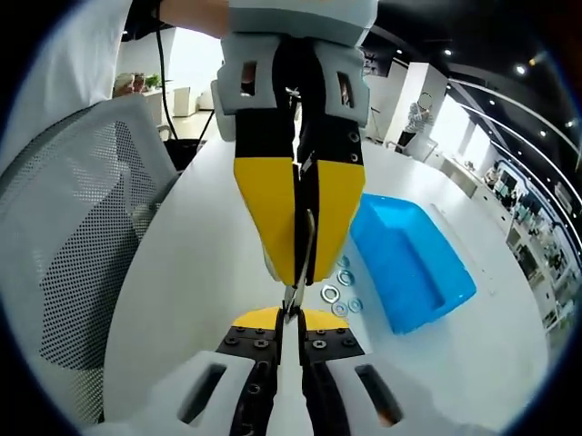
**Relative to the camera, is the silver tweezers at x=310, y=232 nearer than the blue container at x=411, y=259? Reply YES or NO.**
YES

